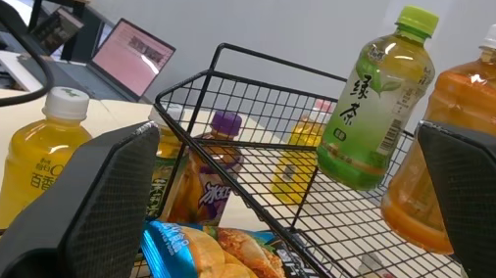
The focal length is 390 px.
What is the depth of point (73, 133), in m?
0.297
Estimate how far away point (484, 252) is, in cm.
7.5
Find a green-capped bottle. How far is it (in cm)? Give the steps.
Location: (391, 76)
Opposite edges: (339, 180), (424, 9)
Size in pixels = sqrt((424 - 339)^2 + (180 - 9)^2) = 191 px
Actual size: about 14.6 cm
Depth = focal length * actual size / size in pixels = 390 * 14.6 / 191 = 29.8 cm
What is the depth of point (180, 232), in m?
0.296
